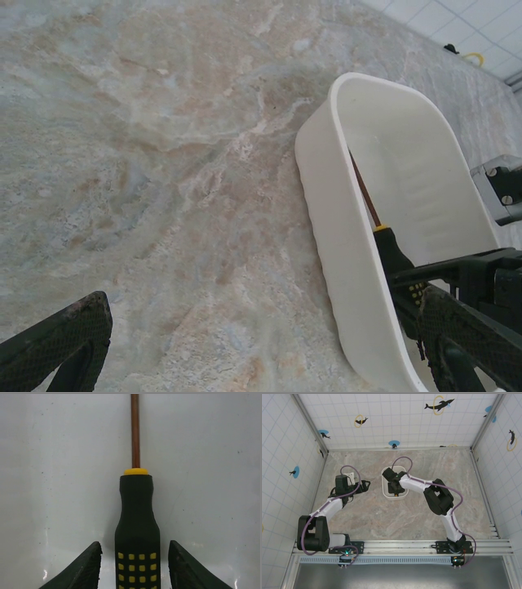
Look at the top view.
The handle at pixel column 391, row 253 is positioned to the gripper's right.
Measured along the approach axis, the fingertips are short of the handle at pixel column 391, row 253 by 5.6 inches.
